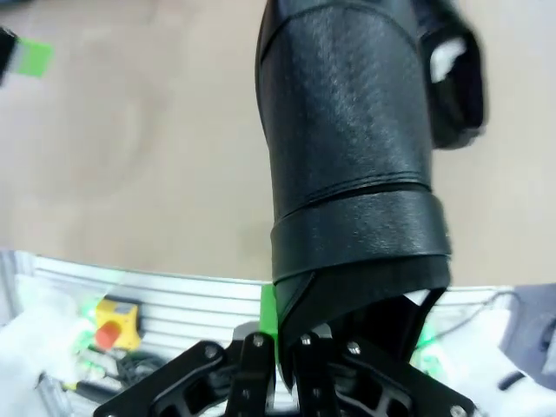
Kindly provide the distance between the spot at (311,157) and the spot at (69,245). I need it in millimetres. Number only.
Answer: 400
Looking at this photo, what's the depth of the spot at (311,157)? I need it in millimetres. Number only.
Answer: 100
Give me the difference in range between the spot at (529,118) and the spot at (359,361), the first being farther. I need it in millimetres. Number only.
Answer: 252
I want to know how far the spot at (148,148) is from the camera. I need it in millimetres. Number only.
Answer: 343
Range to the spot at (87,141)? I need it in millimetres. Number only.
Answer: 339
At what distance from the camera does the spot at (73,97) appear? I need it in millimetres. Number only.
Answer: 327
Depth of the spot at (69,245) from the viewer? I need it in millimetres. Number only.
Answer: 362
